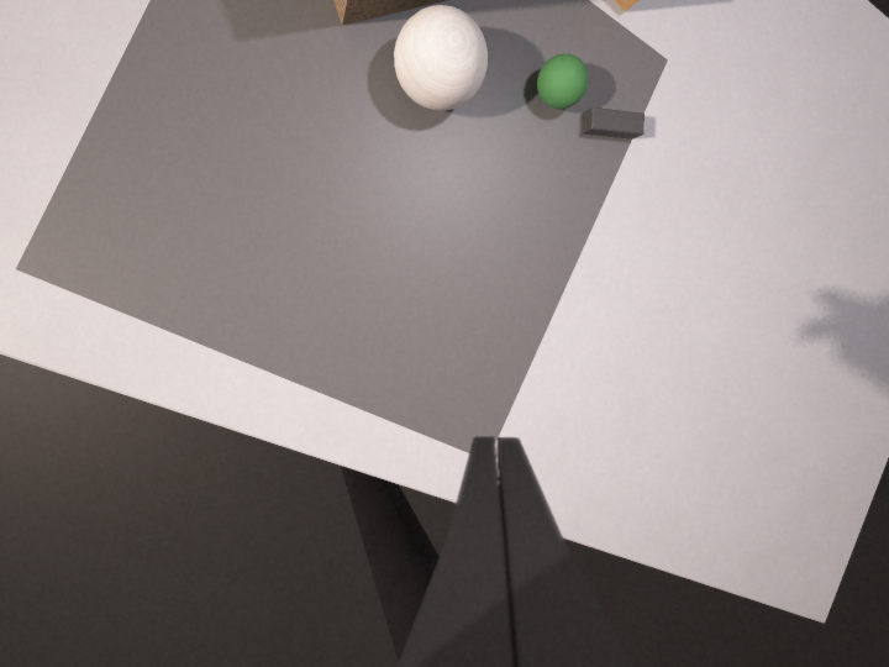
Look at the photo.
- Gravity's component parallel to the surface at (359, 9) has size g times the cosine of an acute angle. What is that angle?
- 0°
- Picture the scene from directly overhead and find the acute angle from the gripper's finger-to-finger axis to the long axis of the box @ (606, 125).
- 0°
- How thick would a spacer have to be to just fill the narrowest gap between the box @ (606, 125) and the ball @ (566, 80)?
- 1.4 centimeters
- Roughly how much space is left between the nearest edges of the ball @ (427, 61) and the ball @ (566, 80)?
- 5.2 centimeters
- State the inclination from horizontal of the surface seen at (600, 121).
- 1°
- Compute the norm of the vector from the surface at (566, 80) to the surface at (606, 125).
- 5.9 centimeters
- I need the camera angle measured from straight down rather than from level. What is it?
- 17°
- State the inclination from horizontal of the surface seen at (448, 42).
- 8°
